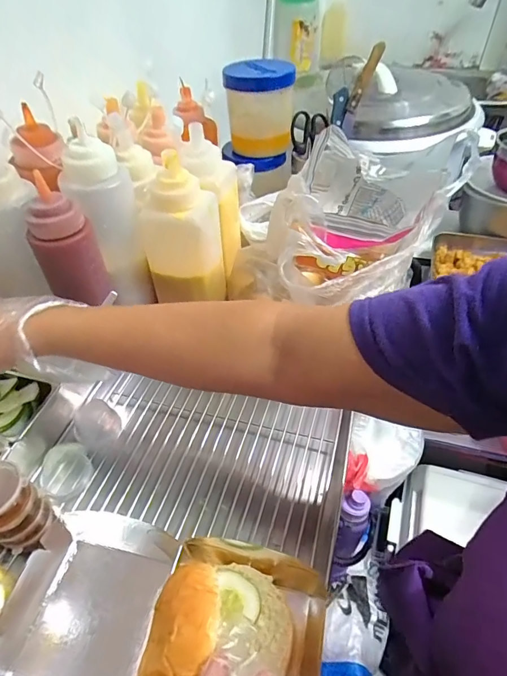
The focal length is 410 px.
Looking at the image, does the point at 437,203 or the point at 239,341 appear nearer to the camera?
the point at 239,341

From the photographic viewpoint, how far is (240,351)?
32.2cm

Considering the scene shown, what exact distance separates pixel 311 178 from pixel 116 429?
0.35 m

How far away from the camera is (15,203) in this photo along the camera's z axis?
424 millimetres

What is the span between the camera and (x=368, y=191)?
55.4 centimetres

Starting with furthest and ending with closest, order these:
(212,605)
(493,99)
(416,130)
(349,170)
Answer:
(493,99) → (416,130) → (349,170) → (212,605)

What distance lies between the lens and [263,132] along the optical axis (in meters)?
0.70

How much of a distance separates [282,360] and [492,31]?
191.4 centimetres

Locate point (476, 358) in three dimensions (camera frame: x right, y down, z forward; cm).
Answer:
(12.2, 1.1, 22.3)

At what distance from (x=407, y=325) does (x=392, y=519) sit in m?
0.87

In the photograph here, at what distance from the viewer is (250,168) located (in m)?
0.63

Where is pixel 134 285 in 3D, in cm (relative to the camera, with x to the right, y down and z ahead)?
(-15.3, -6.7, 52.3)

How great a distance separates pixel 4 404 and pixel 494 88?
6.143 ft

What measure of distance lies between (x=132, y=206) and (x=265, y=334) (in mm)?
285

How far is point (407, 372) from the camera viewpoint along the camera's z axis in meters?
0.25

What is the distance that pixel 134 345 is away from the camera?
0.33 metres

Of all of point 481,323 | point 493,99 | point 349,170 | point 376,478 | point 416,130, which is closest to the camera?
point 481,323

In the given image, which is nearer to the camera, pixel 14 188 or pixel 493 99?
pixel 14 188

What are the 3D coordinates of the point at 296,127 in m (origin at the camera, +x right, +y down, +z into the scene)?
(0.081, -0.398, 0.771)

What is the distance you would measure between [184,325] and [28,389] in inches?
8.07

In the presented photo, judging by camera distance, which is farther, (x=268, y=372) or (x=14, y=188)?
(x=14, y=188)

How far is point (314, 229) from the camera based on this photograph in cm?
41.9

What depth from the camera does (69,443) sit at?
440 mm
